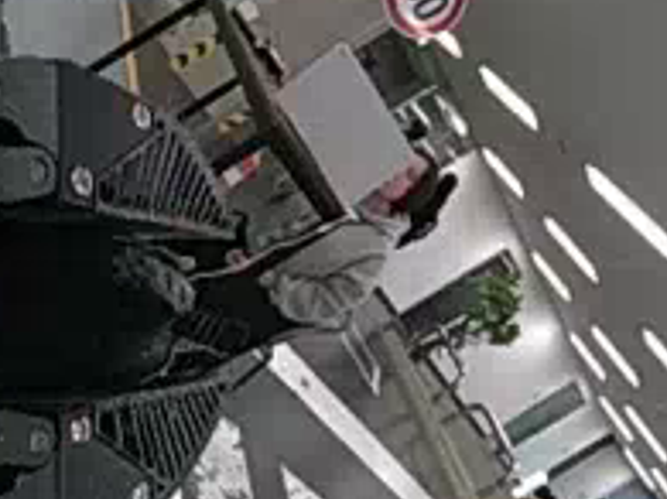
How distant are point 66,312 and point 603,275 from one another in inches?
317.94

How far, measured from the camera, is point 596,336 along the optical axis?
8.14m

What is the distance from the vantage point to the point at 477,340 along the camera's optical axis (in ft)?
27.31

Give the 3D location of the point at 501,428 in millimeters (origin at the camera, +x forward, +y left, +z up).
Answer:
(8196, -1913, -2052)

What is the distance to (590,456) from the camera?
8.10 m

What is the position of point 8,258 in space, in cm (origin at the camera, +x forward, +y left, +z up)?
(20.3, 8.0, -0.3)

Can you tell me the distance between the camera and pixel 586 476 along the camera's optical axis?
7999 millimetres

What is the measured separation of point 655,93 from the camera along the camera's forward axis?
4432 mm

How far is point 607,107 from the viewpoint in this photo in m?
5.30

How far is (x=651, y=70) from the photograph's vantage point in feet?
14.16

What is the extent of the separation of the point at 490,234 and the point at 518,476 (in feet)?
9.15

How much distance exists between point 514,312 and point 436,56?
3.03 m

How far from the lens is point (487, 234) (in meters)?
8.48

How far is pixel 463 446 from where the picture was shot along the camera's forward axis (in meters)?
7.79

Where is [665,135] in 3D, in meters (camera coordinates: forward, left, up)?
(4.557, -2.136, 0.751)
